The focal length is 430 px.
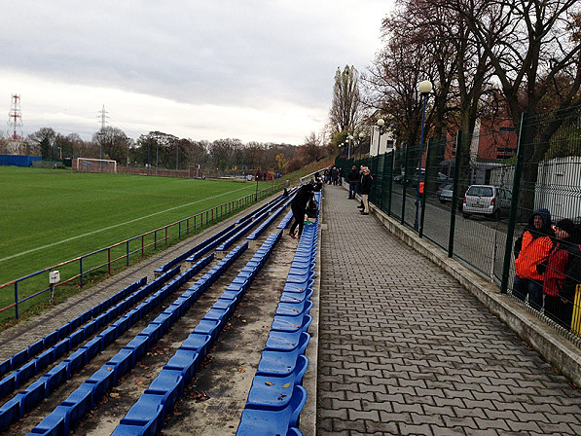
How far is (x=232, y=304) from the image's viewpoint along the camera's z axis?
6845mm

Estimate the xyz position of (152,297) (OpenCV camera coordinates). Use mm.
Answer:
(-2907, 1669, 9081)

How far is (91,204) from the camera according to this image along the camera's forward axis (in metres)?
35.3

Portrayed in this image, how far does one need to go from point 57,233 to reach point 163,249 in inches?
295

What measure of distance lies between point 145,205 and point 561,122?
35262mm

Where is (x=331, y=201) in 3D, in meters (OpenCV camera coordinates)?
(2.41, -0.94, 25.40)

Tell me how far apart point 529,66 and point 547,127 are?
15.8 metres

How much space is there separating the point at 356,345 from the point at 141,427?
2.95m

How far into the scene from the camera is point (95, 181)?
195ft

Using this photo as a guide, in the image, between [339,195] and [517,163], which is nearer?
[517,163]

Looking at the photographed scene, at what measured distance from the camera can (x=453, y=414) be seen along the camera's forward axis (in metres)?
3.98

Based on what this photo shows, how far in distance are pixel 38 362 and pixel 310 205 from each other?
904 cm

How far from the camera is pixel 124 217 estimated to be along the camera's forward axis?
29873 millimetres

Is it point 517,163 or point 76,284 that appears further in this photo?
point 76,284

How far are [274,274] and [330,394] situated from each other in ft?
18.2

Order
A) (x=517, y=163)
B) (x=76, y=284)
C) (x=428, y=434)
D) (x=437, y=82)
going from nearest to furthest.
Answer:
1. (x=428, y=434)
2. (x=517, y=163)
3. (x=76, y=284)
4. (x=437, y=82)

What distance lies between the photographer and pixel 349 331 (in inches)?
236

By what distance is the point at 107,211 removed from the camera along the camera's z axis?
32.0 meters

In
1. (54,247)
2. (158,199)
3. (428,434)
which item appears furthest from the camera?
(158,199)

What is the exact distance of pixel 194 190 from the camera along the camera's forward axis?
55.8 metres

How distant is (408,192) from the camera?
1389cm

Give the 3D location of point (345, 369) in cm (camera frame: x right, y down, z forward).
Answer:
(62, 170, 485)

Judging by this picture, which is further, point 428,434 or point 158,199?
point 158,199
